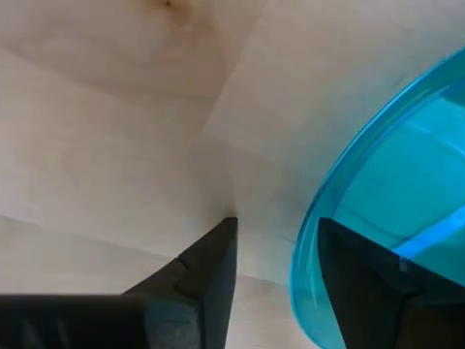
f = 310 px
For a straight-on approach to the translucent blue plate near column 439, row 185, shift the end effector 2.4 inches to the right and 0.5 inches up.
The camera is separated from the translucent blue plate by 4.4 inches.
